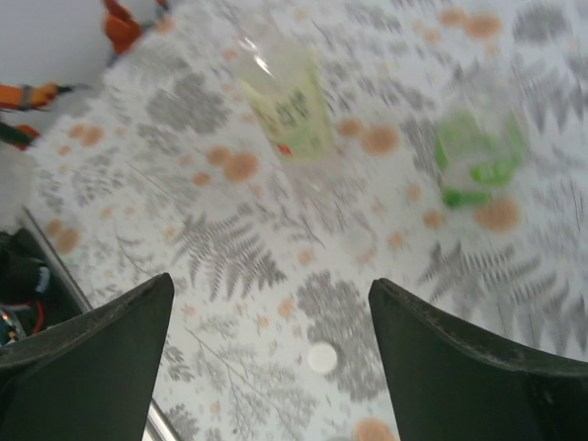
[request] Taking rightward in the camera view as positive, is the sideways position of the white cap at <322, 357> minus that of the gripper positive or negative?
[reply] positive
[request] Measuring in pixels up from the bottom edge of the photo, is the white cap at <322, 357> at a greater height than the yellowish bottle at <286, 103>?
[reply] no
